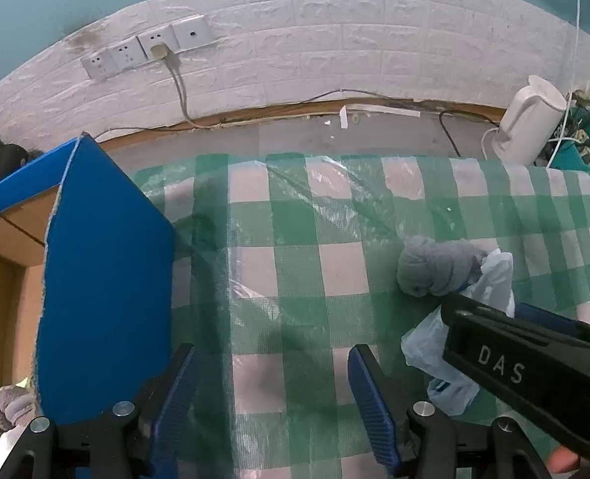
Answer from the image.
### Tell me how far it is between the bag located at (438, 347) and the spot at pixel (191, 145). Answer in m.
Close to 0.788 m.

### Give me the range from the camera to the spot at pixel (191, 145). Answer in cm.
77.3 cm from the camera.

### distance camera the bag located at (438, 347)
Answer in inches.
Its depth is about 6.0 in.

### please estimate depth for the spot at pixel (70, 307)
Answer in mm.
94 mm from the camera.

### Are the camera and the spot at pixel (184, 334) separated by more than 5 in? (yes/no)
yes

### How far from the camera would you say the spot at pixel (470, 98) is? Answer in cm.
That's 70.7 cm.

